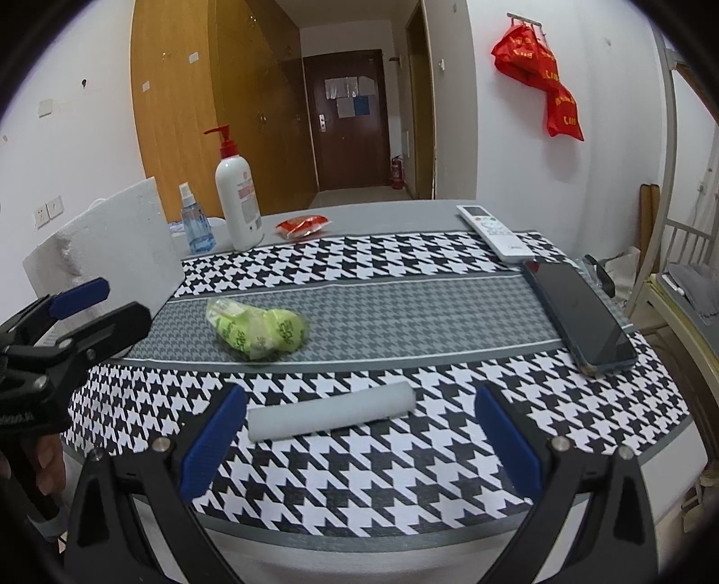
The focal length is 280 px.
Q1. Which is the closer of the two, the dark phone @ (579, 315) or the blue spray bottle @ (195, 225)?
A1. The dark phone

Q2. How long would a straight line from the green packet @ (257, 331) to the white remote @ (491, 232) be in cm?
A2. About 30.7 cm

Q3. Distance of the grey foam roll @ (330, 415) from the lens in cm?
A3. About 15.7 cm

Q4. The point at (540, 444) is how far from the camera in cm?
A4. About 6.2 cm

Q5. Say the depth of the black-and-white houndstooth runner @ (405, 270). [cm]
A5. About 30.3 cm

